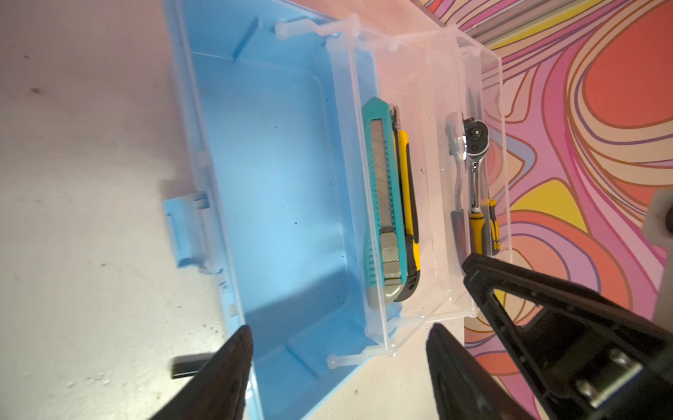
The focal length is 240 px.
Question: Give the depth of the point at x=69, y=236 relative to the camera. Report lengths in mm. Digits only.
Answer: 142

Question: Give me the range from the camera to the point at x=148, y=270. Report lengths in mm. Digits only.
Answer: 166

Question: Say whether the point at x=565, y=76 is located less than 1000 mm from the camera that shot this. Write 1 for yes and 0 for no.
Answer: 1

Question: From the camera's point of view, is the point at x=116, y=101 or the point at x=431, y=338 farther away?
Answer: point at x=116, y=101

